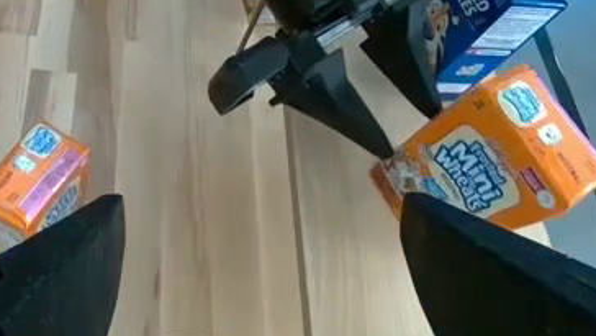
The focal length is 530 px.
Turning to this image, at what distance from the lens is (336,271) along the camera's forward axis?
51.9cm

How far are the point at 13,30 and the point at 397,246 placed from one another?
44.2 centimetres

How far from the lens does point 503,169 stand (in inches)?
11.87

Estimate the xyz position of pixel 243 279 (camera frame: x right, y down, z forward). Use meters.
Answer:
(-0.050, 0.099, 0.481)

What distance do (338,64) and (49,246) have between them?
0.246 metres

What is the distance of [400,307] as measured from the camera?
0.529 meters

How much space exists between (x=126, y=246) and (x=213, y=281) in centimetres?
8.2

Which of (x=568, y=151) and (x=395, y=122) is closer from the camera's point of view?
(x=568, y=151)

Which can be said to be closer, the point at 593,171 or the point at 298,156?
the point at 593,171

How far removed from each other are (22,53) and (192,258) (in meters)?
0.262

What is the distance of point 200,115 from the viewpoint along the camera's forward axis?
1.745 feet

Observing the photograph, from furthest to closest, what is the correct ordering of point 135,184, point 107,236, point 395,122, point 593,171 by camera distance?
point 395,122, point 135,184, point 593,171, point 107,236

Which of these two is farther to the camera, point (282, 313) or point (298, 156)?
point (298, 156)

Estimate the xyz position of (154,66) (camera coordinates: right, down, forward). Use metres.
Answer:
(-0.150, -0.106, 0.534)

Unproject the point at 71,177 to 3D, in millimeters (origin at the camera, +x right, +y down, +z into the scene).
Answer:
(-154, 7, 345)

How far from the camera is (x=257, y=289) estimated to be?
483mm

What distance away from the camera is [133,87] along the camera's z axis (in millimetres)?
516

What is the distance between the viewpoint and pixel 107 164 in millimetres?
474

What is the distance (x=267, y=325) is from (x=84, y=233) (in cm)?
41.1

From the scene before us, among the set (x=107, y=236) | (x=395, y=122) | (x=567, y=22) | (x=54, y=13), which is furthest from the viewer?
(x=567, y=22)

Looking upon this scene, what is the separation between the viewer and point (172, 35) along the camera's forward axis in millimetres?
558

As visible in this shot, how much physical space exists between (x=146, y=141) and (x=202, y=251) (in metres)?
0.118

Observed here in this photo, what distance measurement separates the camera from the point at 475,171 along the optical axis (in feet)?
1.044
